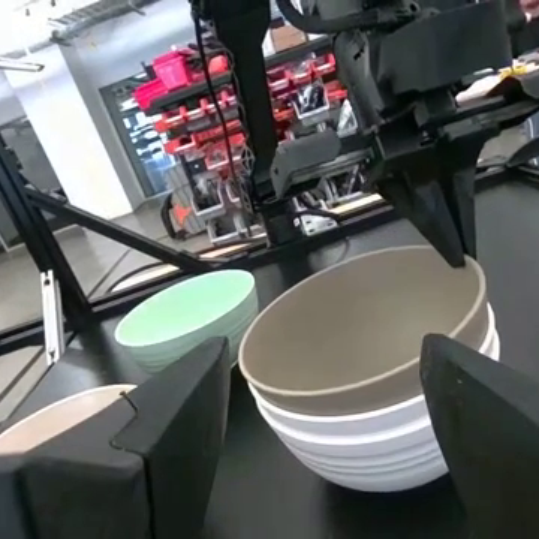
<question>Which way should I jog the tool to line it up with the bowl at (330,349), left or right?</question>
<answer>From what I can see, right.</answer>
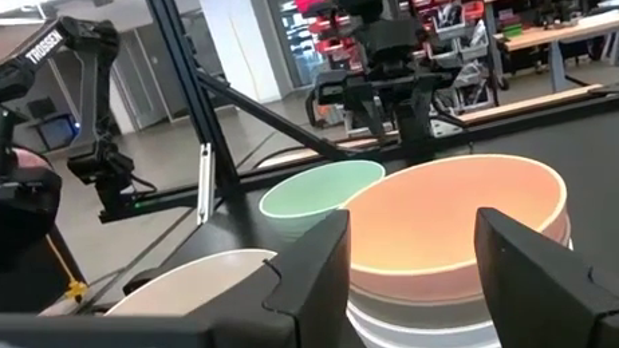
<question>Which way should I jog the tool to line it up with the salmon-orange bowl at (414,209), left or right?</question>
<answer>From what I can see, right.</answer>
